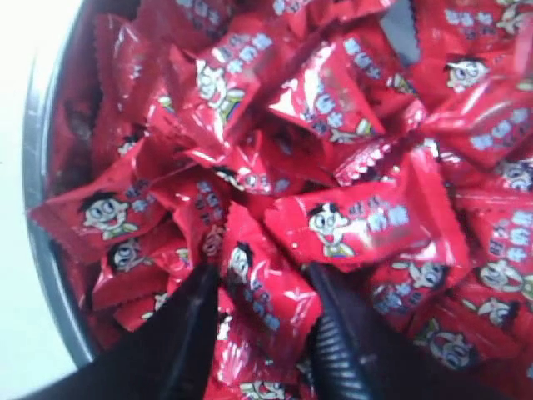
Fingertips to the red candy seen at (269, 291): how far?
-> 5 mm
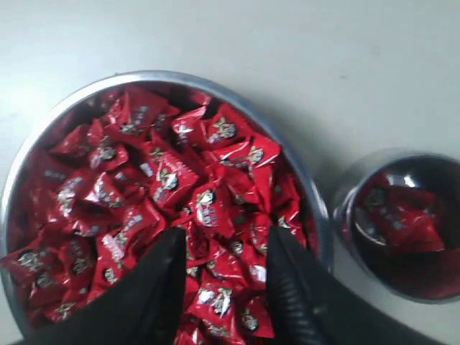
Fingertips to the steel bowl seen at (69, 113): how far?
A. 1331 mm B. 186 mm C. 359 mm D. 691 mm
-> B.
